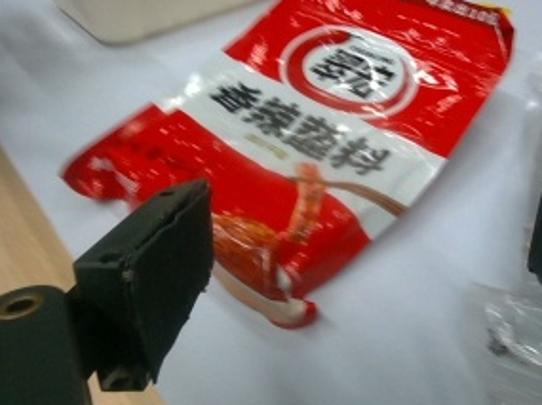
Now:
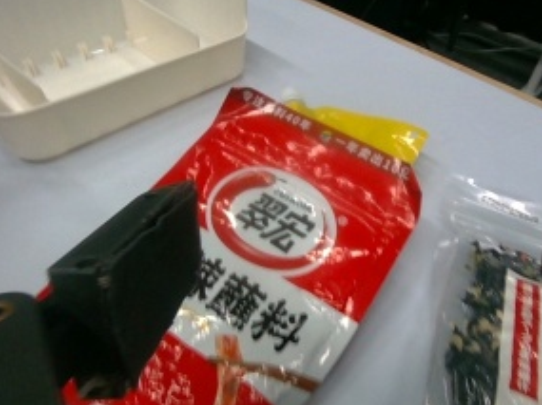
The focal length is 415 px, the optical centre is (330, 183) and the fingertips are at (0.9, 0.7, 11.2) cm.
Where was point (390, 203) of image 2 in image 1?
[479, 52]
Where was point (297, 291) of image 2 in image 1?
[378, 131]
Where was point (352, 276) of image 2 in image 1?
[438, 117]
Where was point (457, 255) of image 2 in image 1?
out of view
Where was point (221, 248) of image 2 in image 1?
[296, 95]
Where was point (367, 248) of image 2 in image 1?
[454, 93]
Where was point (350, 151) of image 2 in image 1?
[433, 4]
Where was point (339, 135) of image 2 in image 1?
out of view
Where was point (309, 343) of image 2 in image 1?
[393, 171]
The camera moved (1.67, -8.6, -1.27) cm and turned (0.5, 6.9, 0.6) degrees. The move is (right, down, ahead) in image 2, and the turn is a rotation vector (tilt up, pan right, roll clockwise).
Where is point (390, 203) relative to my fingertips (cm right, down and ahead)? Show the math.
In image 1: (479, 52)
Lens distortion: small
Without the rotation = (479, 52) rotated by (-0.5, -6.9, -0.6) degrees = (423, 59)
Parallax in y = 59 - 203 = -144 px
Pixels from centre = 59 - 183 = -124 px
Depth = (focal length * move down - pixels from centre * move ahead) / parallax = (415 * (-8.6) - (-124) * (-1.27)) / (-144) = (-3569 - 157.48) / (-144) = -3726.48 / (-144) = 25.9 cm
Right of the camera = (x - centre x) * depth / focal length = (390 - 330) * 25.9 / 415 = 3.7 cm
Down from the camera = (y - centre y) * depth / focal length = (203 - 183) * 25.9 / 415 = 1.2 cm
Offset = (right, down, depth) - fingertips = (3.7, 1.2, 25.9) - (0.9, 0.7, 11.2) = (2.8, 0.5, 14.7) cm
Between the fingers? no
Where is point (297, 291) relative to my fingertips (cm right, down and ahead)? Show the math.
In image 1: (378, 131)
Lens distortion: small
Without the rotation = (378, 131) rotated by (-0.5, -6.9, -0.6) degrees = (327, 135)
Parallax in y = 135 - 291 = -156 px
Pixels from centre = 135 - 183 = -48 px
Depth = (focal length * move down - pixels from centre * move ahead) / parallax = (415 * (-8.6) - (-48) * (-1.27)) / (-156) = (-3569 - 60.96) / (-156) = -3629.96 / (-156) = 23.3 cm
Right of the camera = (x - centre x) * depth / focal length = (297 - 330) * 23.3 / 415 = -1.9 cm
Down from the camera = (y - centre y) * depth / focal length = (291 - 183) * 23.3 / 415 = 6.1 cm
Offset = (right, down, depth) - fingertips = (-1.9, 6.1, 23.3) - (0.9, 0.7, 11.2) = (-2.8, 5.4, 12.1) cm
Between the fingers? no
